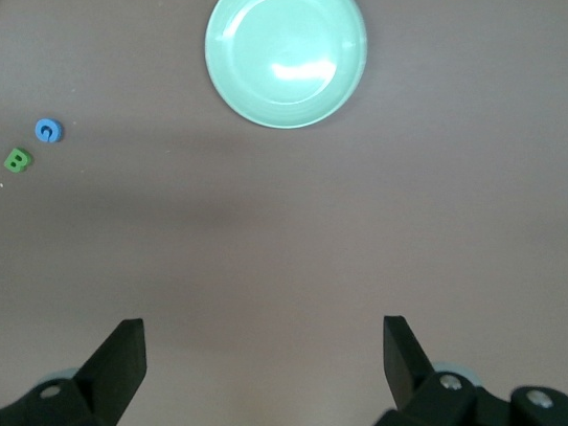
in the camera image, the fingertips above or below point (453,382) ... above
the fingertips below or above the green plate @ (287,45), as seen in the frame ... below
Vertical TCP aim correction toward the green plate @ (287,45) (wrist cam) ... up
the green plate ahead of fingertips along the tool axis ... 37.9 cm
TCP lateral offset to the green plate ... 0.9 cm to the right
